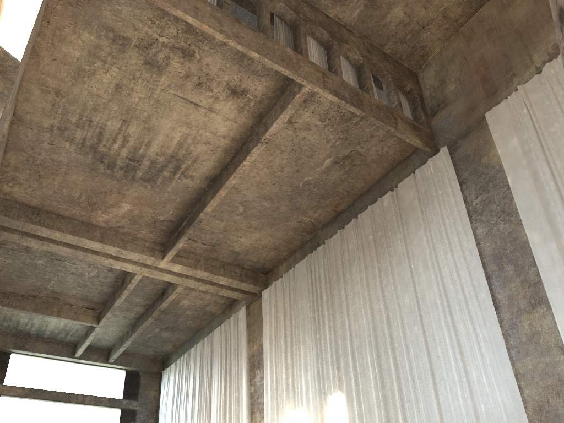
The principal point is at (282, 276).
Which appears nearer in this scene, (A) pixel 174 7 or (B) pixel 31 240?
(A) pixel 174 7

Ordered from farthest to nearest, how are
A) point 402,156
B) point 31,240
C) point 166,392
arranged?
point 166,392
point 31,240
point 402,156

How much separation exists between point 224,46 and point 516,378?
25.6 feet

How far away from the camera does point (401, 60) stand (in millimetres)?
11920

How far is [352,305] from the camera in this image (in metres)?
11.8

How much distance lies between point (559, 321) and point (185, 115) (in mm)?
8097

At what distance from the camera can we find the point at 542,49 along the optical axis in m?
9.21

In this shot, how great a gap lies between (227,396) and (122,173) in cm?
802

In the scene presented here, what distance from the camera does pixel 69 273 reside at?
1573cm

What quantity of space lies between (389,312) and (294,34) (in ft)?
20.4

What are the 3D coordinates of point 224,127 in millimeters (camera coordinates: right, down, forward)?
(-1258, -3298, 10682)

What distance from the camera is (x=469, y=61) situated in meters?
10.8

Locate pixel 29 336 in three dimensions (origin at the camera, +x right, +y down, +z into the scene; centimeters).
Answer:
(-1035, 243, 1985)

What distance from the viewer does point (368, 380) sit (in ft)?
35.2

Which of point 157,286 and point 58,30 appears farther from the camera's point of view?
point 157,286

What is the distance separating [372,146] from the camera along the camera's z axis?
11356 millimetres

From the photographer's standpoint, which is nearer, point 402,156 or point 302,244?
point 402,156

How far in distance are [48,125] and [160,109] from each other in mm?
2495

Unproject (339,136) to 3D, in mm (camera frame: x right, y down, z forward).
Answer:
(1302, -3201, 11059)

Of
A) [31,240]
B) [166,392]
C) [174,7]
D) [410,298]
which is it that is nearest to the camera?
[174,7]

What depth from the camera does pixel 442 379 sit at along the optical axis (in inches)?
358

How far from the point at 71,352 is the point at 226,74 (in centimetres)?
1542

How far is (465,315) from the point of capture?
8989mm
